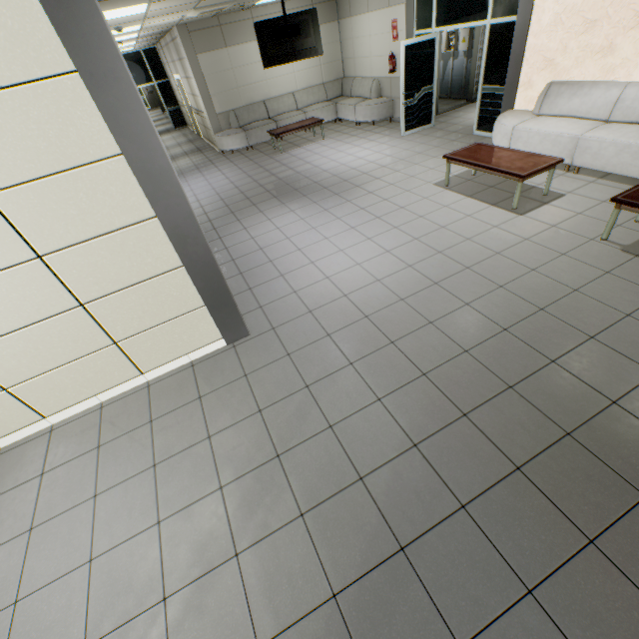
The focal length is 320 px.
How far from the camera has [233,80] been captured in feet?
32.9

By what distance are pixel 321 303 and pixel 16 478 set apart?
11.4 ft

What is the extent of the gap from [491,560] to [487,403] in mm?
1114

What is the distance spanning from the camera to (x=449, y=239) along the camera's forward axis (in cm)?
459

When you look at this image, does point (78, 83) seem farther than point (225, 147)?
No

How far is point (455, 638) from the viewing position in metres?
1.73

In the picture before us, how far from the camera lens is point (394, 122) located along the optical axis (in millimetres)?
9898

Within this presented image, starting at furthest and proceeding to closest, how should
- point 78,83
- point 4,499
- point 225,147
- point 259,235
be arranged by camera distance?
1. point 225,147
2. point 259,235
3. point 4,499
4. point 78,83

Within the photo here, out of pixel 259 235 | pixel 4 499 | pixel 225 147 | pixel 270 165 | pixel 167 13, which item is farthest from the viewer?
pixel 225 147

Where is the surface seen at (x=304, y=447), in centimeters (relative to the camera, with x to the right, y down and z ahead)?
(-13, 108, 268)

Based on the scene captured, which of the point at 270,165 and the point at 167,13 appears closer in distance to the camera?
the point at 167,13

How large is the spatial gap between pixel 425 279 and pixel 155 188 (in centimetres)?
308

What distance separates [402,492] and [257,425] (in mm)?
1349

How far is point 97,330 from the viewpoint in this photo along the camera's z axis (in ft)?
9.98

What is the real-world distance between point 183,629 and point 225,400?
1.64 m

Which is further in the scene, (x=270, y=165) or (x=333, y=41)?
(x=333, y=41)

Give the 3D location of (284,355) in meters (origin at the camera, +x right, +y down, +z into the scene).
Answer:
(-0.39, 0.40, 3.49)

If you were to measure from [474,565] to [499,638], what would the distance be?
1.03 feet

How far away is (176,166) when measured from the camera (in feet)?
35.4

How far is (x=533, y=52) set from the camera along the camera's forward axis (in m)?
5.88

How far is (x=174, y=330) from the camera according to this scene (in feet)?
11.1

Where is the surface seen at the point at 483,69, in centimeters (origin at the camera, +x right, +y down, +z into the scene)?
(354, -539, 688)

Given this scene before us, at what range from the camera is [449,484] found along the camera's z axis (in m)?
2.28
